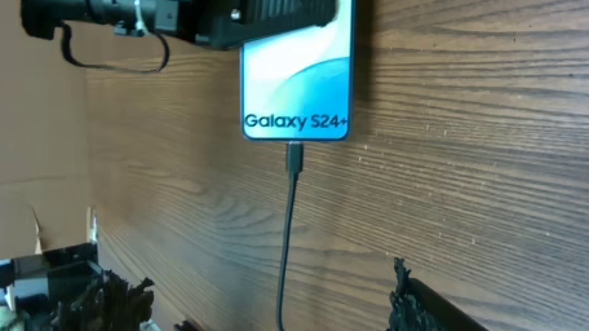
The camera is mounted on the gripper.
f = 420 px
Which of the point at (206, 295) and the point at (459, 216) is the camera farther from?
The point at (206, 295).
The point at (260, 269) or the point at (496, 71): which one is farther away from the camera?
The point at (260, 269).
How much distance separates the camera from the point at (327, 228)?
Roughly 364 mm.
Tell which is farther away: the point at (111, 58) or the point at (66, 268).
The point at (66, 268).
